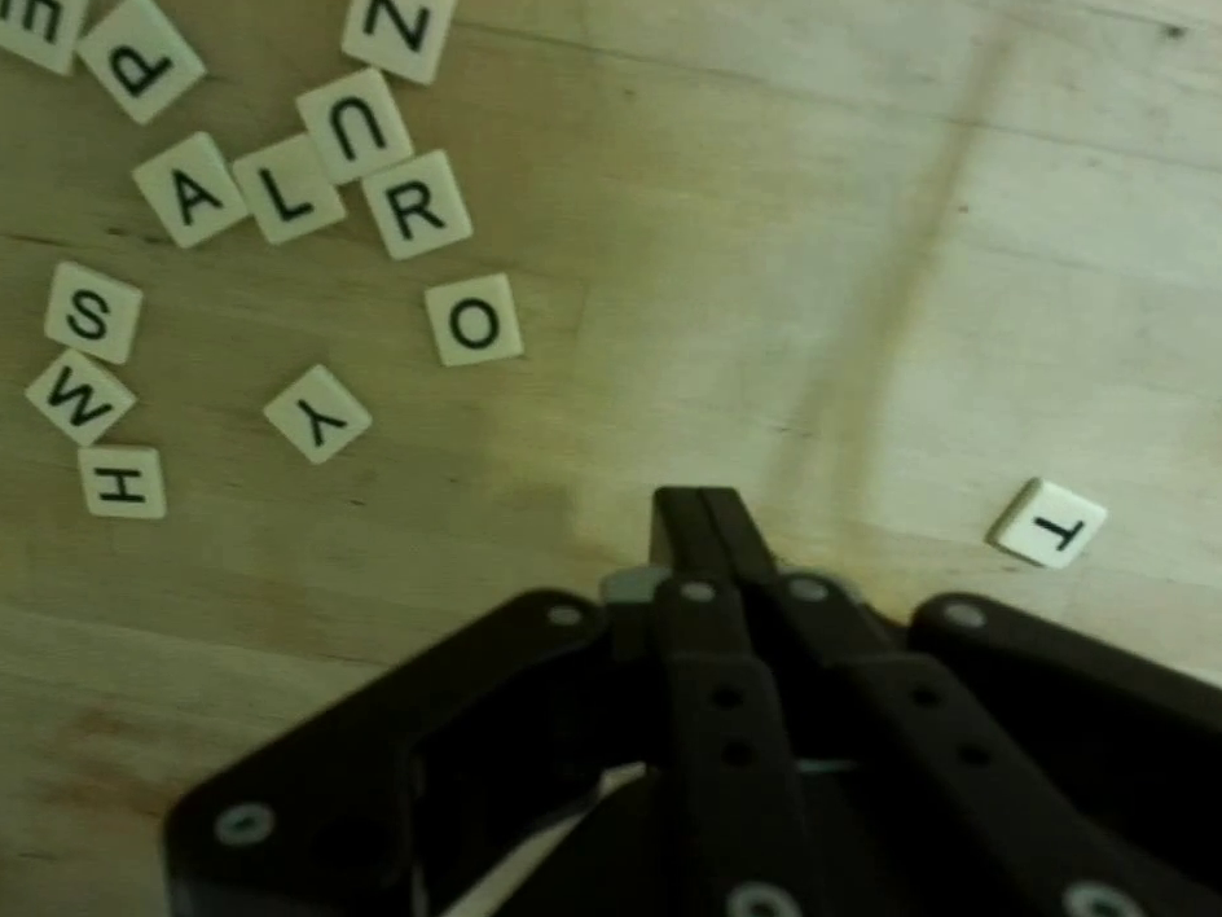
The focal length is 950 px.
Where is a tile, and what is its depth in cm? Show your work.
Position in the image: (348, 110)
Opposite edges: (315, 143), (397, 109)
Size in pixels = √((397 - 315)² + (143 - 109)²) = 89 px
True size ≈ 1.9 cm
Depth = focal length · true size / size in pixels = 950 · 1.9 / 89 = 20.3 cm
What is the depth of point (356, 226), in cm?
20.7
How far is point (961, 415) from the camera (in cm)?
21.9
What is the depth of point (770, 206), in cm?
20.1
